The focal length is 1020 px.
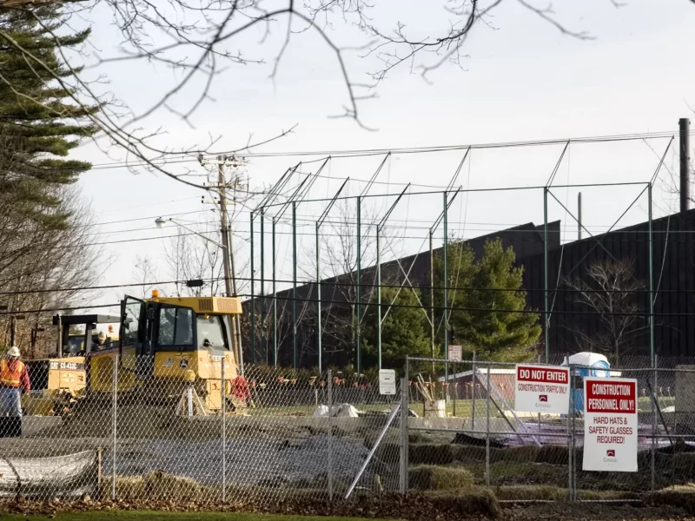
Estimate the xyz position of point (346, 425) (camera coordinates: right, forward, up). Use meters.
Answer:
(-0.03, 21.86, -3.54)

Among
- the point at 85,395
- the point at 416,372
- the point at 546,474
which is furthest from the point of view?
the point at 416,372

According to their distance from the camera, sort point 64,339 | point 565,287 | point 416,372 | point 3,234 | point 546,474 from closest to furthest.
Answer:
point 546,474 < point 64,339 < point 3,234 < point 416,372 < point 565,287

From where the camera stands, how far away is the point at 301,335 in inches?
2275

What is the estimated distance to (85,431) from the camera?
789 inches

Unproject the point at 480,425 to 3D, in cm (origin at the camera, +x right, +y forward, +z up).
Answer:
(294, 2235, -363)

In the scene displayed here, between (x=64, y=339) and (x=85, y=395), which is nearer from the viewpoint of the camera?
(x=85, y=395)

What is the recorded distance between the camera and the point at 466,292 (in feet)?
165

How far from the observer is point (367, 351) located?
4893 centimetres

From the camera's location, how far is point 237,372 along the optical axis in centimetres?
2717

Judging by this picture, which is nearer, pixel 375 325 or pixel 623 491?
pixel 623 491

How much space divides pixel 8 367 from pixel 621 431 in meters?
10.3

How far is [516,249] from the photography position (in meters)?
59.3

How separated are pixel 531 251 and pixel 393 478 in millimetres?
45938

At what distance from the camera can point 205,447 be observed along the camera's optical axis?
54.4 ft

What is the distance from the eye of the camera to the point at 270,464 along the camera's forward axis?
51.2ft

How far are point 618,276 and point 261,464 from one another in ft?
129

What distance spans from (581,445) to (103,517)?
1041 cm

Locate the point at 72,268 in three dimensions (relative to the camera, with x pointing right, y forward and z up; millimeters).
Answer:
(-13437, 49838, -404)

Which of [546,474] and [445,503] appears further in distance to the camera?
[546,474]

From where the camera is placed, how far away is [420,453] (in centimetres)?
1795

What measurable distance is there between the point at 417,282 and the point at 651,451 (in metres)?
41.3

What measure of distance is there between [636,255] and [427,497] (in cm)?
4307
